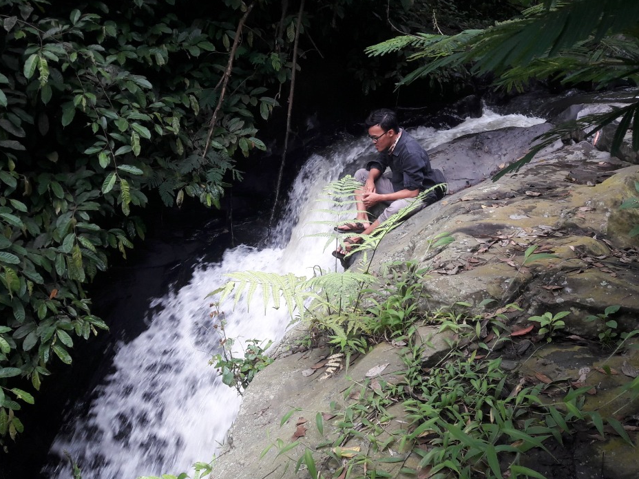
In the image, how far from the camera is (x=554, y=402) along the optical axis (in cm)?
198

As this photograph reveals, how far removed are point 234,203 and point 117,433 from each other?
3.27 meters

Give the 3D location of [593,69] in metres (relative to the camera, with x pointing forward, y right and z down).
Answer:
(1.45, 0.87, -0.54)

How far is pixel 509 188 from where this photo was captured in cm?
427

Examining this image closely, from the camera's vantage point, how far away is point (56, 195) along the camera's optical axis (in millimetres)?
4238

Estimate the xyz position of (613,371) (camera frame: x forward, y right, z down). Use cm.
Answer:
(202, 130, 58)

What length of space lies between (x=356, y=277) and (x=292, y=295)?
454 millimetres

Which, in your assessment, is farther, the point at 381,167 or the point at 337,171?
the point at 337,171

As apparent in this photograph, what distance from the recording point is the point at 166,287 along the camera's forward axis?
5878 millimetres

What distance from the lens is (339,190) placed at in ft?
10.7

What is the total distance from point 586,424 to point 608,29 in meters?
1.54

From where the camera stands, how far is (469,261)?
3100mm

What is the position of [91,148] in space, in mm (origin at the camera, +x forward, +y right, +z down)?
(4157, -1968, -791)

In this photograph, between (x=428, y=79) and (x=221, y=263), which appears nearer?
(x=221, y=263)

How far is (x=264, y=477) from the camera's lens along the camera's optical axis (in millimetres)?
2260

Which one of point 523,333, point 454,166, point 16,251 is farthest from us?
point 454,166

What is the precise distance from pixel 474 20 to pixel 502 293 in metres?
7.40

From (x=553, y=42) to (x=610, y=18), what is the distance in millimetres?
112

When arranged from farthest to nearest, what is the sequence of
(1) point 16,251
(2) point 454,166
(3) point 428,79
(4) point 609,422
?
1. (3) point 428,79
2. (2) point 454,166
3. (1) point 16,251
4. (4) point 609,422

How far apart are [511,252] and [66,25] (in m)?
3.96

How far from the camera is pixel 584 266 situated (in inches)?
105

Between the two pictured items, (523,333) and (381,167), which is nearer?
(523,333)

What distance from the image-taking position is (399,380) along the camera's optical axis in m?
2.45
